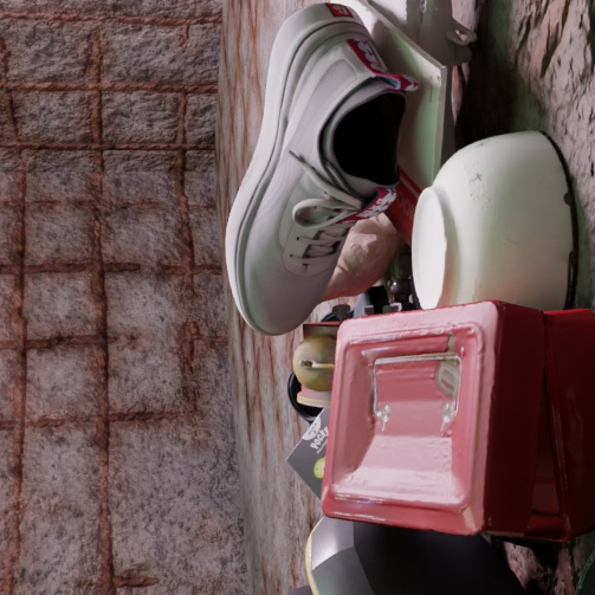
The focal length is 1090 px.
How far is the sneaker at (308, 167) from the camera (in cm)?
80.4
